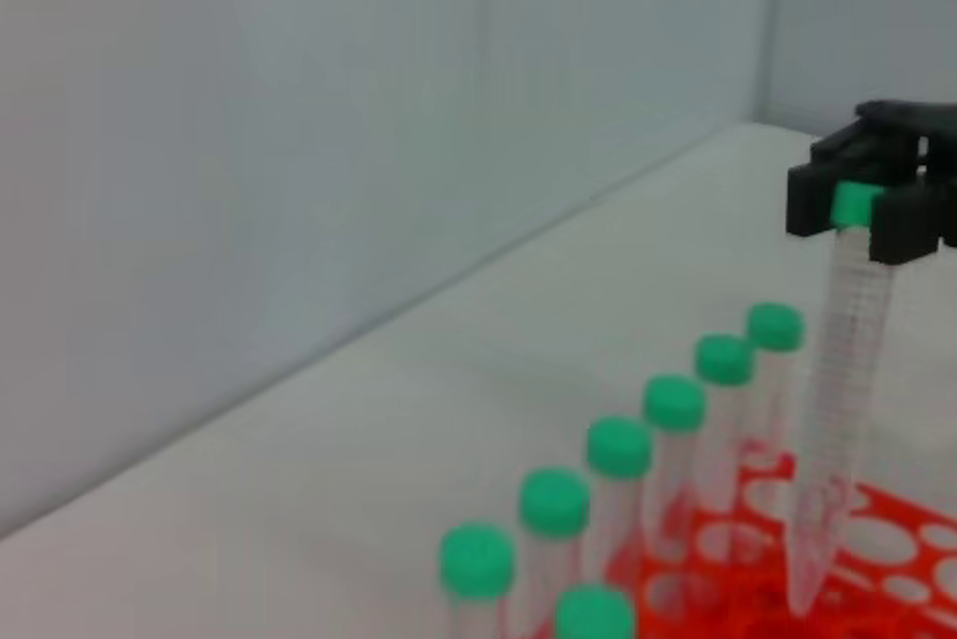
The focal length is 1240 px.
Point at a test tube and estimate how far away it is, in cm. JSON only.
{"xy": [474, 550], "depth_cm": 33.6}
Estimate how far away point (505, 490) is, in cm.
55.2
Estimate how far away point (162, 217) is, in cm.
55.1
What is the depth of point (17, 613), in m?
0.47
